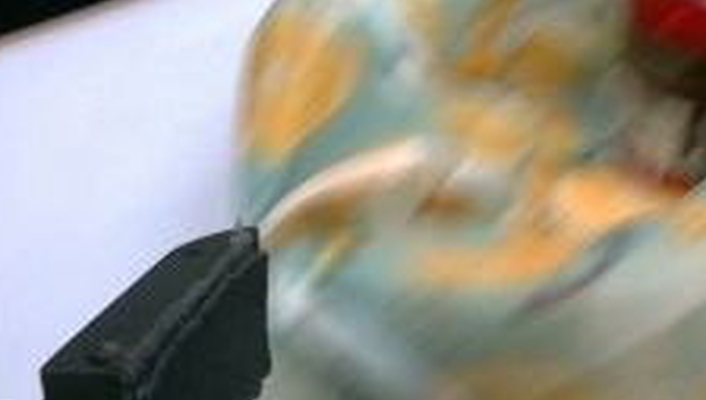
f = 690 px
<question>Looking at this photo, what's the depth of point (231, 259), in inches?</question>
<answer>Looking through the camera, point (231, 259) is about 3.5 in away.</answer>
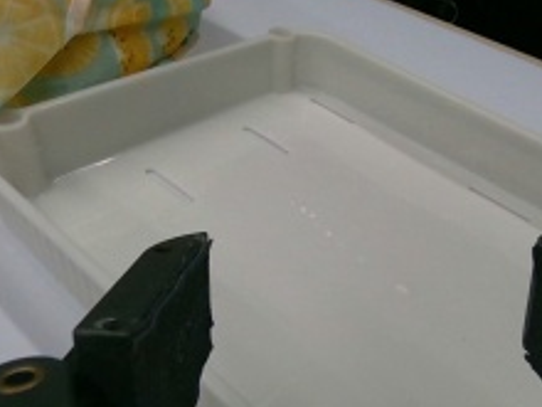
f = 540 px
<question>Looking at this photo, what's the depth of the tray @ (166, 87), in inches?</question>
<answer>Looking through the camera, the tray @ (166, 87) is about 11.2 in away.</answer>
